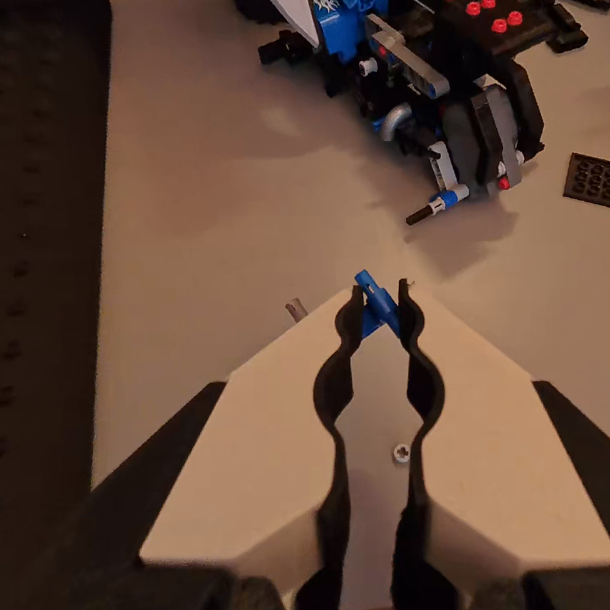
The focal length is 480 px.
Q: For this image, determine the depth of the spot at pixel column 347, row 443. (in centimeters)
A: 20.5 cm
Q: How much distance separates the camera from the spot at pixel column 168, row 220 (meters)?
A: 0.279 m
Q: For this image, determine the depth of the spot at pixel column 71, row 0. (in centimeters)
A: 35.6 cm
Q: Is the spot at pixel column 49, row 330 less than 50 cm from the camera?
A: Yes
